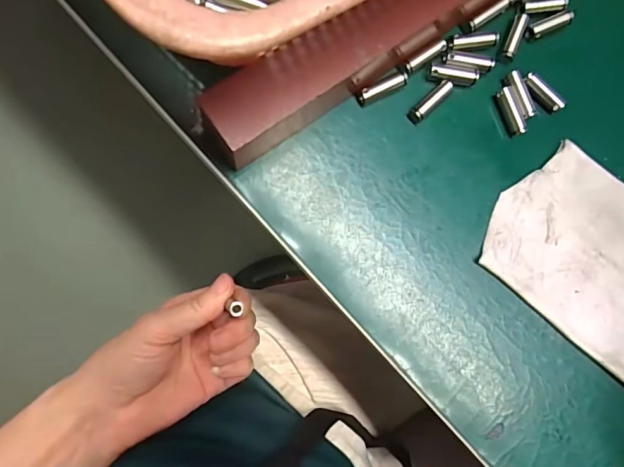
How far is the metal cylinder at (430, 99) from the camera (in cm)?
21.9
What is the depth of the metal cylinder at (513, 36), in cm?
22.5
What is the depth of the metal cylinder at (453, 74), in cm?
22.1
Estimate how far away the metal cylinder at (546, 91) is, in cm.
22.3
